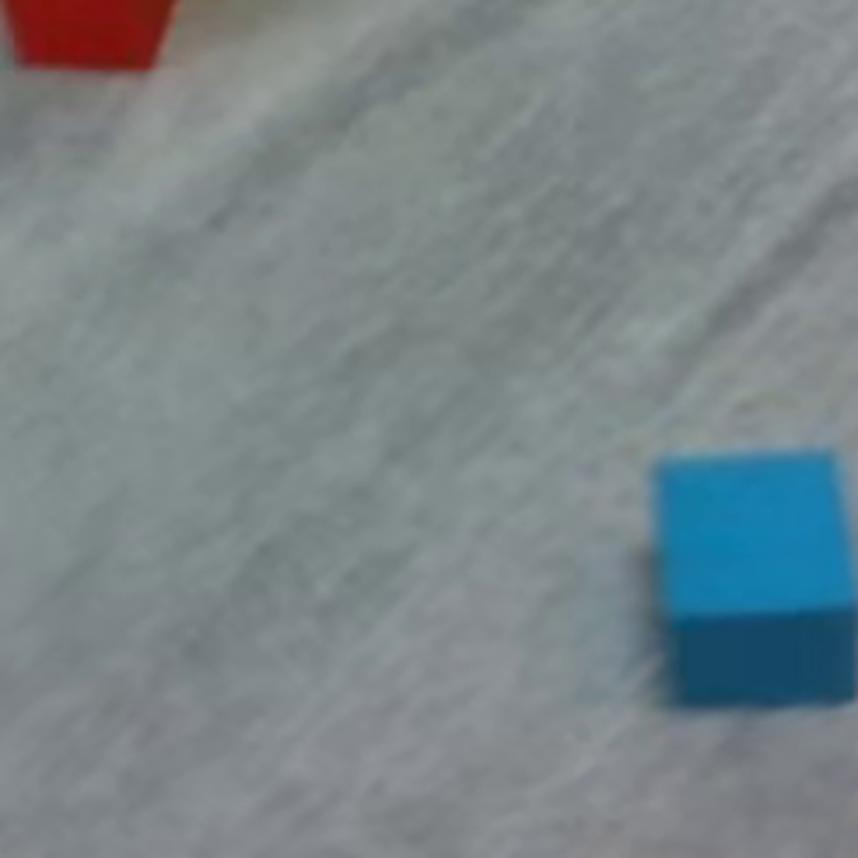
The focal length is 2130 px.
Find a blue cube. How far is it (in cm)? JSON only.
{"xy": [751, 534], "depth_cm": 41.4}
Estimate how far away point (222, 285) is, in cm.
52.4
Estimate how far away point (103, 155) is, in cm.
56.0
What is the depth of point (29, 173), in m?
0.56
